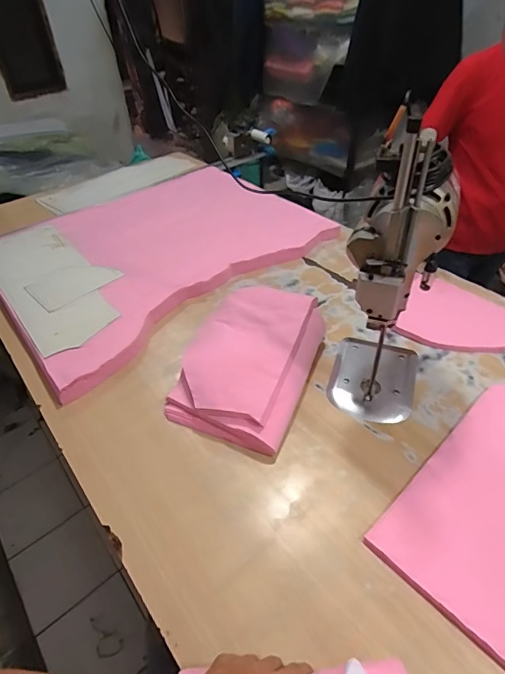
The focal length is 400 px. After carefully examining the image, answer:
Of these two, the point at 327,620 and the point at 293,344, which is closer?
the point at 327,620

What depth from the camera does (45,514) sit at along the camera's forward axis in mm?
1725

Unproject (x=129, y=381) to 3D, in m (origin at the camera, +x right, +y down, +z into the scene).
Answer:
(-0.317, 0.115, 1.037)

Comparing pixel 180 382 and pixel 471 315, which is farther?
pixel 471 315

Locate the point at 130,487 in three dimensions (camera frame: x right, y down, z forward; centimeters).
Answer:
(-25.5, 31.3, 84.0)

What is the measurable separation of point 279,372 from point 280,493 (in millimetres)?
251

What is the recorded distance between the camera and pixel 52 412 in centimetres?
99.6

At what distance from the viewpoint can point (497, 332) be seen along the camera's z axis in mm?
1112

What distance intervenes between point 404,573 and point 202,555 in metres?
0.350

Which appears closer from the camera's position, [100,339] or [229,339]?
[229,339]

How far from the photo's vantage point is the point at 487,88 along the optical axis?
49.53 inches

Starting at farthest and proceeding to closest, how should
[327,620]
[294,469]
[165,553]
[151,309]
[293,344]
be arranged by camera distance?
1. [151,309]
2. [293,344]
3. [294,469]
4. [165,553]
5. [327,620]

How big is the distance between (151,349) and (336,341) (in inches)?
20.31

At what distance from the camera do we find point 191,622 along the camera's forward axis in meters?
0.649

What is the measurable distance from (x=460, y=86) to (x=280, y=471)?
4.293 ft

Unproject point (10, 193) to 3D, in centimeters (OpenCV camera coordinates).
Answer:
(-125.9, -74.4, 209.9)

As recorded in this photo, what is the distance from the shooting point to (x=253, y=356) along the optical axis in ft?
3.098

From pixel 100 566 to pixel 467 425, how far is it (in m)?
1.358

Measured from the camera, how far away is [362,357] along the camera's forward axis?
1.036m

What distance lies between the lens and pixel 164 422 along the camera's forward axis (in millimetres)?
941

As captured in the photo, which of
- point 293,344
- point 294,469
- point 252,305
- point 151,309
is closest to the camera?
point 294,469

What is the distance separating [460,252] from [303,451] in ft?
3.621

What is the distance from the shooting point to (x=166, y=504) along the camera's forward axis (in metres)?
0.803
